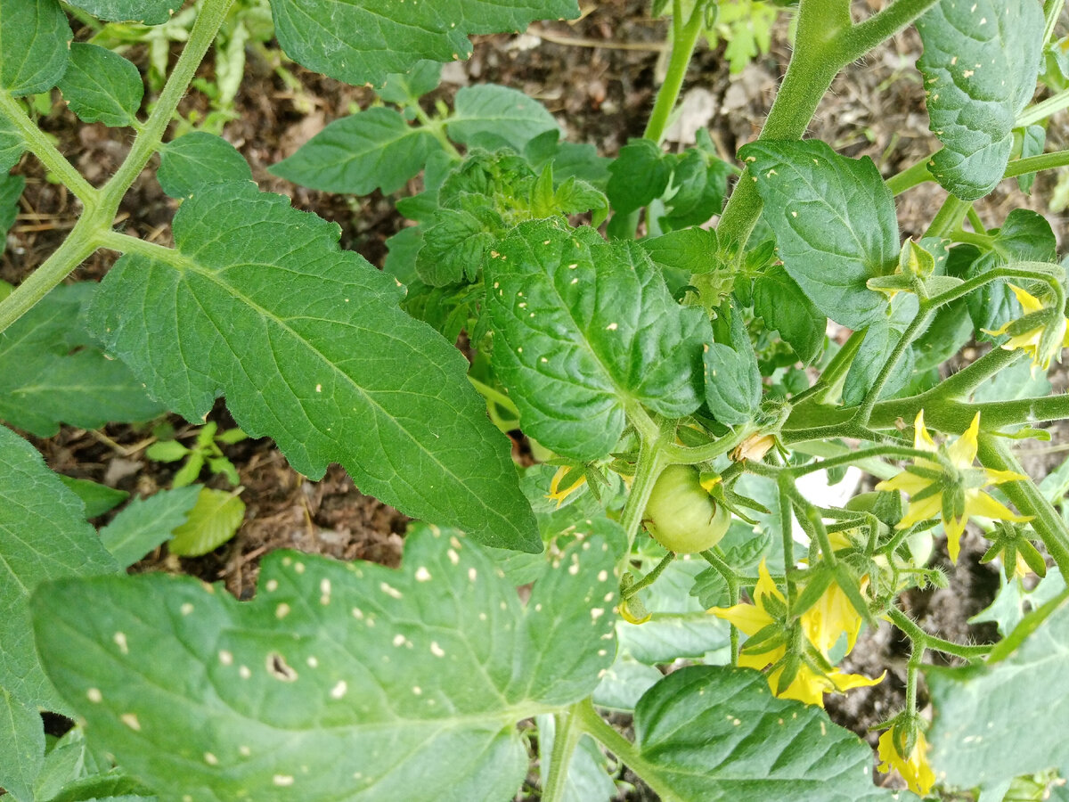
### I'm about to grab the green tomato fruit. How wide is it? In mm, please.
19 mm.

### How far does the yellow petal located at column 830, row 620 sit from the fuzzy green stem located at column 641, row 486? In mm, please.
47 mm.

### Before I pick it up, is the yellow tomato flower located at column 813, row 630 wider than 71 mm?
No.

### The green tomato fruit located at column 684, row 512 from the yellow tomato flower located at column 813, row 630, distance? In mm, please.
36 mm.

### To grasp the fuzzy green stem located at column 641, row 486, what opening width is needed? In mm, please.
5 mm.

